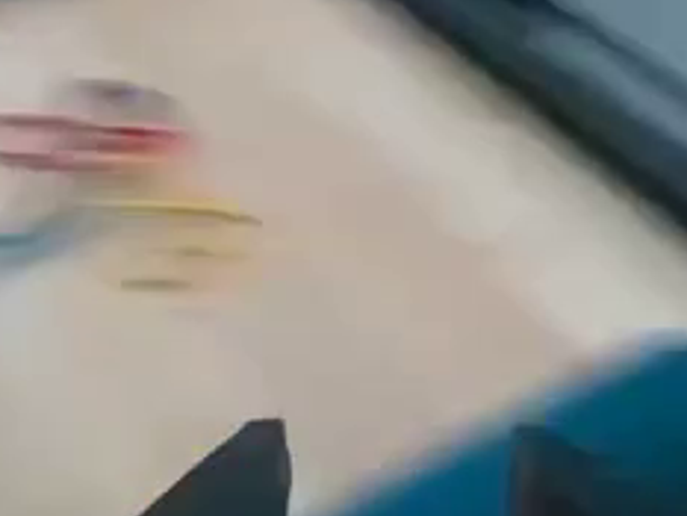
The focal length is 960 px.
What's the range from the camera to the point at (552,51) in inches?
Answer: 15.9 inches.
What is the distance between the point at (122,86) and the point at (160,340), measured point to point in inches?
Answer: 6.0 inches.
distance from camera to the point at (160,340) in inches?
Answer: 12.0 inches.
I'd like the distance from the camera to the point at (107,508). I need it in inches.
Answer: 10.2 inches.
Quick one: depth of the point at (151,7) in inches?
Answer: 18.3 inches.
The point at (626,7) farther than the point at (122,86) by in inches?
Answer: 72.8 inches.
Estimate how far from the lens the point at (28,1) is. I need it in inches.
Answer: 18.5 inches.
